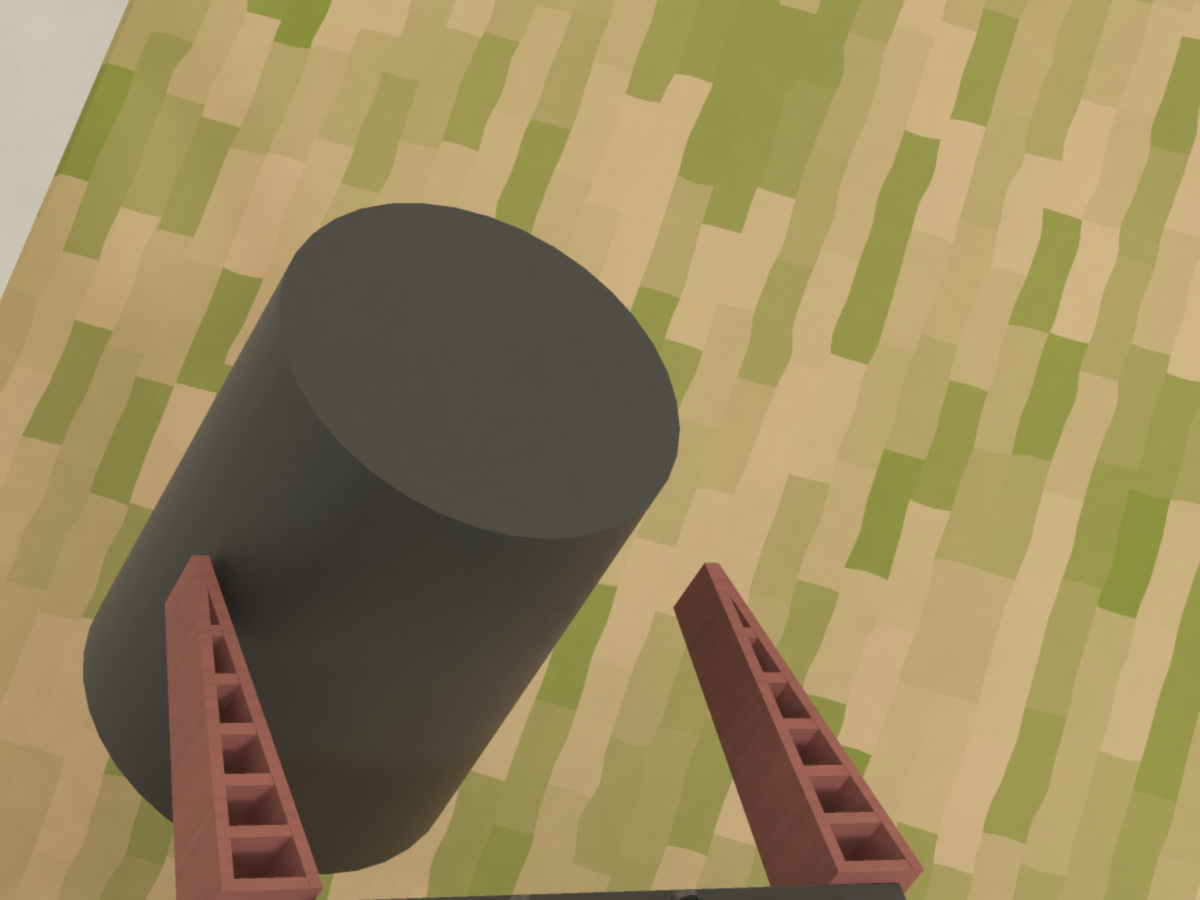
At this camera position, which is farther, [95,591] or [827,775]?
[95,591]

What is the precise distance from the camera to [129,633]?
0.78 m

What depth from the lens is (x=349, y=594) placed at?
73.8 centimetres

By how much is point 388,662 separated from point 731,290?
0.686ft

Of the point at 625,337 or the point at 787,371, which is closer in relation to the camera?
the point at 625,337

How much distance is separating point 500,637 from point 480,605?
1.3 centimetres

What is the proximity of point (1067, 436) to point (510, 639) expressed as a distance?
0.21 metres

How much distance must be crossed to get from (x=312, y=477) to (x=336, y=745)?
0.200ft

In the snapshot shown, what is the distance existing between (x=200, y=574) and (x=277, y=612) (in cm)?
1.6

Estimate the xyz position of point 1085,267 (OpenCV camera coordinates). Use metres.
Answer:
(0.108, -0.040, 0.933)

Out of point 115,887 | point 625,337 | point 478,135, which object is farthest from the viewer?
point 478,135

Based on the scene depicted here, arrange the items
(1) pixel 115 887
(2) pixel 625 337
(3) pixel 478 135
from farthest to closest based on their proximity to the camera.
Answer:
(3) pixel 478 135
(1) pixel 115 887
(2) pixel 625 337

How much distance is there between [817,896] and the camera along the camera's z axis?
2.505ft

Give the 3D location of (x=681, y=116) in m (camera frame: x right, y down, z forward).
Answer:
(0.018, -0.075, 0.951)

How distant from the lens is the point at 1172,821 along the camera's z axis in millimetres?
877

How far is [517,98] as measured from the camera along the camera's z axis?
0.95m

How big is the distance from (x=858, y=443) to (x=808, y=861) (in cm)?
16.3

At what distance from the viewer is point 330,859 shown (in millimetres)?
792

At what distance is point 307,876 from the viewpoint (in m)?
0.71

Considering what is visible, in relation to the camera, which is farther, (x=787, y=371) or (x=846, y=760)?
(x=787, y=371)

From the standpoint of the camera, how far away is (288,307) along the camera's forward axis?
0.74 meters

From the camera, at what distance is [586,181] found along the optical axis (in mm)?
944

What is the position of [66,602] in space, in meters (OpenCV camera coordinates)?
(-0.114, 0.033, 0.901)
